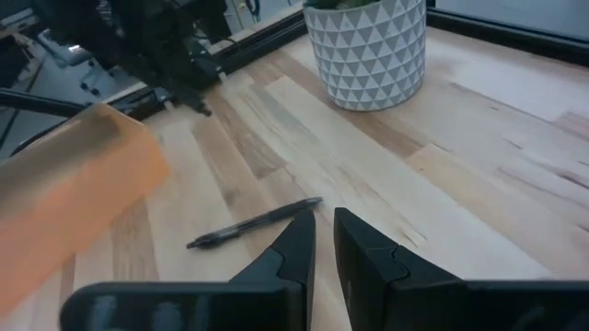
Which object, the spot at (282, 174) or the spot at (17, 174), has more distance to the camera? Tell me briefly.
The spot at (17, 174), I'd say.

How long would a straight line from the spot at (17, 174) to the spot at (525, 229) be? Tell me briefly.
Roughly 59.7 cm in a straight line.

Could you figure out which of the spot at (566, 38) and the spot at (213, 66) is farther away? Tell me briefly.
Probably the spot at (213, 66).

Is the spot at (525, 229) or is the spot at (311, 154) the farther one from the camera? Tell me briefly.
I think the spot at (311, 154).

